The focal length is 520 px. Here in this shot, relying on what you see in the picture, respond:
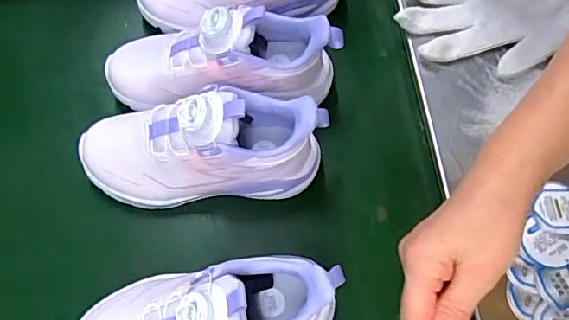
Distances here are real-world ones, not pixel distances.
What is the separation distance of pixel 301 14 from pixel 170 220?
0.245 meters

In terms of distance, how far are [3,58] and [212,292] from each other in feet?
1.147

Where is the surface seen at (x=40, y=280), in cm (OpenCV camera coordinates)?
(-20.5, 10.1, 43.9)

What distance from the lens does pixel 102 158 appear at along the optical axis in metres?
0.445

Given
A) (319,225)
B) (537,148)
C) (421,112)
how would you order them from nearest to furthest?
(537,148), (319,225), (421,112)

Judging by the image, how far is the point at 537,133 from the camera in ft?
1.052

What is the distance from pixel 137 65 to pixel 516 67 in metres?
0.347

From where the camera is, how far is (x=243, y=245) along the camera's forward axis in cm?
46.2

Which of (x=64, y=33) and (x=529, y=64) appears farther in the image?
(x=64, y=33)

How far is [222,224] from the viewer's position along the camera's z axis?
46.7 cm

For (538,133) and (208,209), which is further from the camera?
(208,209)

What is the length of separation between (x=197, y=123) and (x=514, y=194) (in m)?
0.221

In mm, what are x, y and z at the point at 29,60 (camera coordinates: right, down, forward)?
(-258, -101, 531)

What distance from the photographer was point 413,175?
49.0cm

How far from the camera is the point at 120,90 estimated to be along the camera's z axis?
48.8cm

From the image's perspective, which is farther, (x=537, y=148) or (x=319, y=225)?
(x=319, y=225)

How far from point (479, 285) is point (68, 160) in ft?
1.219

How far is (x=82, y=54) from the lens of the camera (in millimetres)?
541

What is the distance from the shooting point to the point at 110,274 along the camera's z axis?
1.483 feet

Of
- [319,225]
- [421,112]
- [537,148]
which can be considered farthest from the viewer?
[421,112]

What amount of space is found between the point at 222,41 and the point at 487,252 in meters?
0.260

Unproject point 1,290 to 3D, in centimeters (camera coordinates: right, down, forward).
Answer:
(-23.2, 10.7, 42.8)

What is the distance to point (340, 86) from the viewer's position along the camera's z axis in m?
0.533
